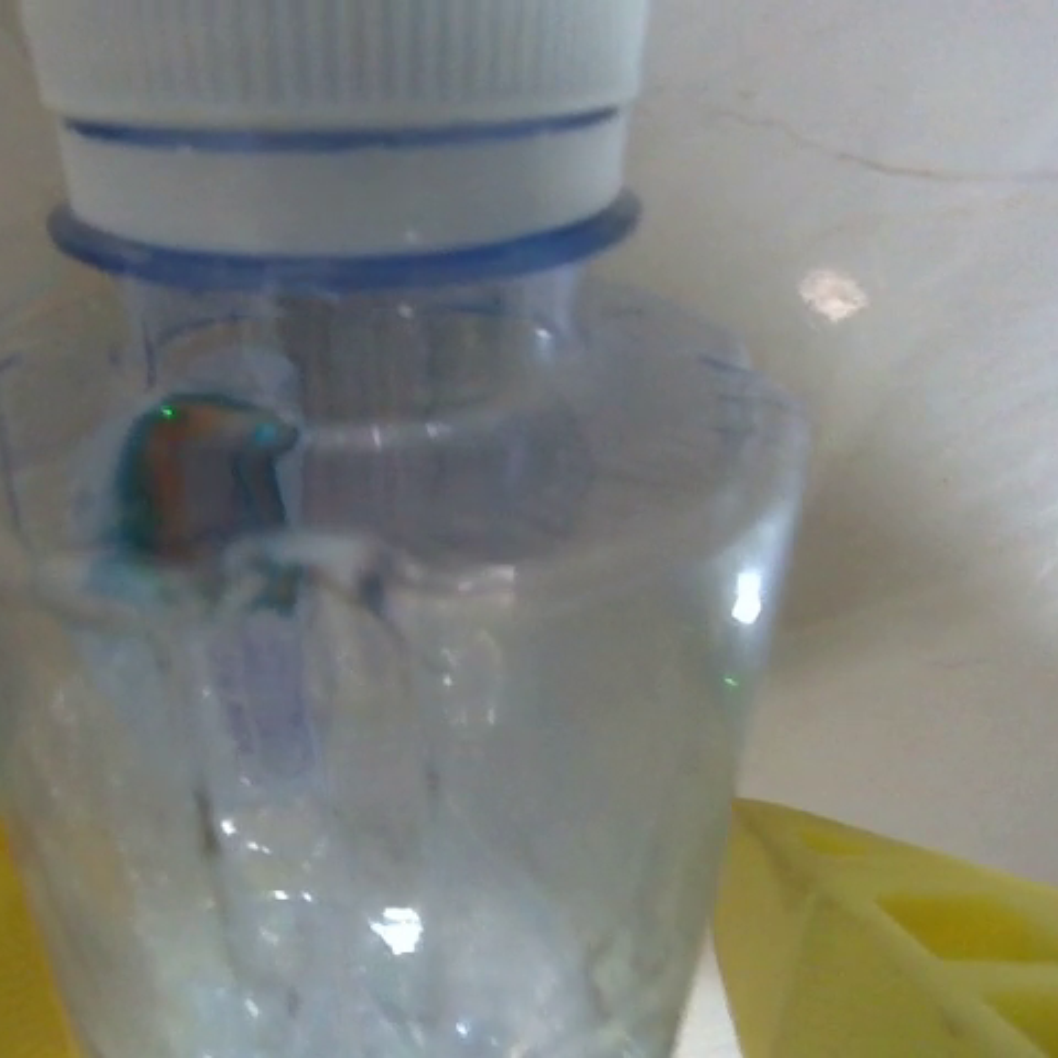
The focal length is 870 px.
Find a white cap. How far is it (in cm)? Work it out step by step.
Location: (241, 126)
Endpoints: (62, 126), (624, 126)
Apparent span = 624 - 62 = 562 px
Actual span ≈ 4.9 cm
Distance = focal length × actual span / apparent span = 870 × 4.9 / 562 = 7.6 cm
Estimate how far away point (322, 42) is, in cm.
7.3
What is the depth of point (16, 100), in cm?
7.4
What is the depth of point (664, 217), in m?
0.08
